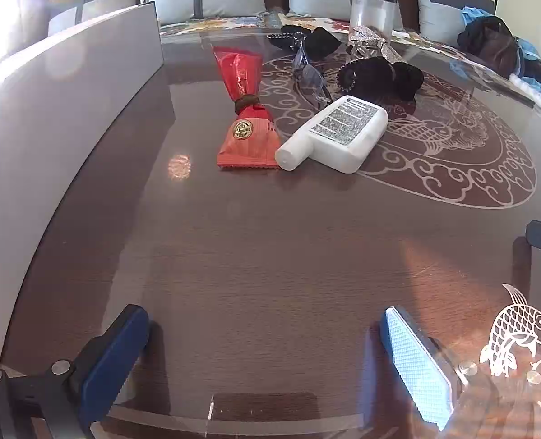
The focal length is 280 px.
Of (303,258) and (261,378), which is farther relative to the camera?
(303,258)

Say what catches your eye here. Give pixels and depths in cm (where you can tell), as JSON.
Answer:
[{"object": "white flat bottle", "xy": [337, 133], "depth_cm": 17.8}, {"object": "red snack packet", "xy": [244, 110], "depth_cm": 17.5}, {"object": "clear jar", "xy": [372, 8]}, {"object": "grey curved panel", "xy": [20, 133]}]

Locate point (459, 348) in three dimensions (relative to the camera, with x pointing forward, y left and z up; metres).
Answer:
(0.100, -0.091, -0.061)

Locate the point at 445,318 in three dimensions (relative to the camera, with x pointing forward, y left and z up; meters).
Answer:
(0.111, -0.086, -0.048)

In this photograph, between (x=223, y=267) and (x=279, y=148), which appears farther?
(x=279, y=148)

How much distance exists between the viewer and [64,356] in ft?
0.306

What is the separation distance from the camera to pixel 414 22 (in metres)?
1.036

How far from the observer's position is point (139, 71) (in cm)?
26.5

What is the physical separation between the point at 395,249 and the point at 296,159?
0.078 meters

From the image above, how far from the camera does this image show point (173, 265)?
0.425 feet

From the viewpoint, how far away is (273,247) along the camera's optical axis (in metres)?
0.138

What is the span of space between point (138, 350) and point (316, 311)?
7.7cm

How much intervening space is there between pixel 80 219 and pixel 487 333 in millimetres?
247

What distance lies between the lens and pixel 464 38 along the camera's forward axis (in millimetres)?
871

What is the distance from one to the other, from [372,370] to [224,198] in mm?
119

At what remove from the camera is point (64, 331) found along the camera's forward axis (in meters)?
0.102

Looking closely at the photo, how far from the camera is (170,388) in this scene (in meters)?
0.091
